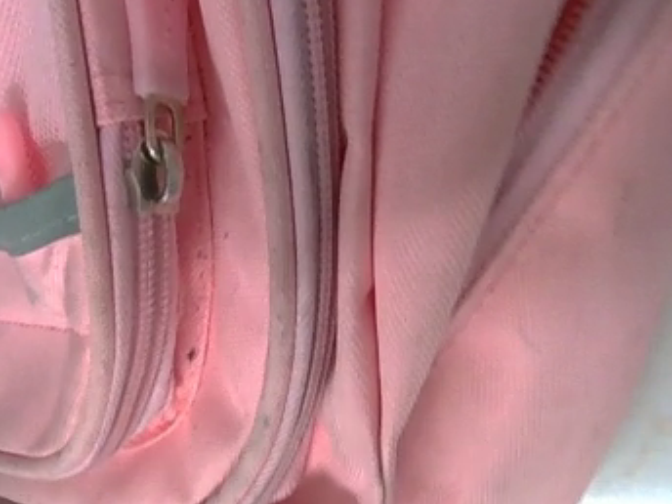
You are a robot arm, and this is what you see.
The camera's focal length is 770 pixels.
I'm trying to figure out how much farther back the point at (40, 227) is than the point at (290, 262). Any idea (cm)? Round it.
Answer: Approx. 2 cm
Give me the depth of the point at (471, 151). Answer in cm. Round it.
Answer: Approx. 13 cm
Report the depth value at the point at (649, 434). Answer in cm. Round it.
Answer: Approx. 17 cm
depth of the point at (340, 284)
Answer in cm. Round it.
Answer: Approx. 14 cm
